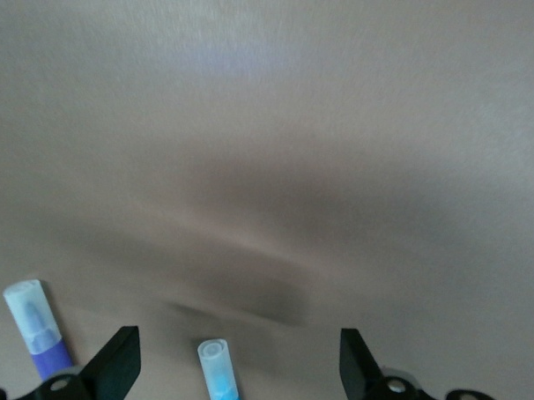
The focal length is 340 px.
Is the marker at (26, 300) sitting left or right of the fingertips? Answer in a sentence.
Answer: The answer is left.
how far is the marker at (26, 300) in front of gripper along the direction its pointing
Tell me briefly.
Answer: About 0.7 centimetres, forward only.
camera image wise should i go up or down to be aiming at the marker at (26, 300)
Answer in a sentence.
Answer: The answer is up.
